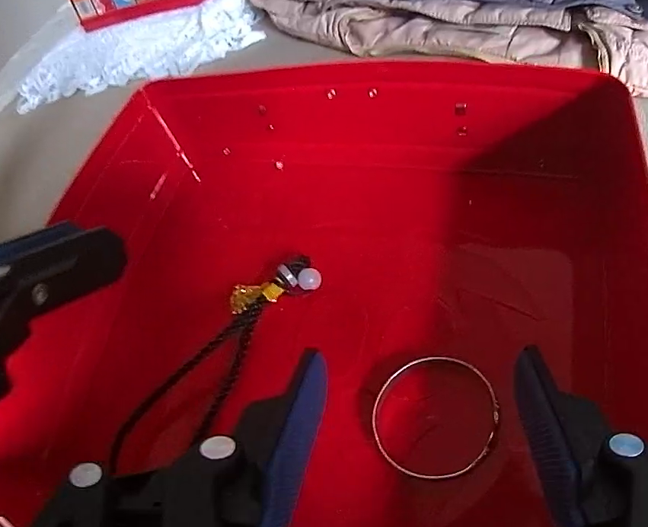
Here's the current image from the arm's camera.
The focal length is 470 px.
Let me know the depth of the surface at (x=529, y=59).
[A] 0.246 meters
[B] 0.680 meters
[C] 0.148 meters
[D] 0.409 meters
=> A
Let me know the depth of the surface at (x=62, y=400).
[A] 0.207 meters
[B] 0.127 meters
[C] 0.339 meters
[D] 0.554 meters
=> A
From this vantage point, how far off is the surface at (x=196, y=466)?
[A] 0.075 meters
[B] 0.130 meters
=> A
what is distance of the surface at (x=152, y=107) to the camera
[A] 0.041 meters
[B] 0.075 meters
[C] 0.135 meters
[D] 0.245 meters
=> D
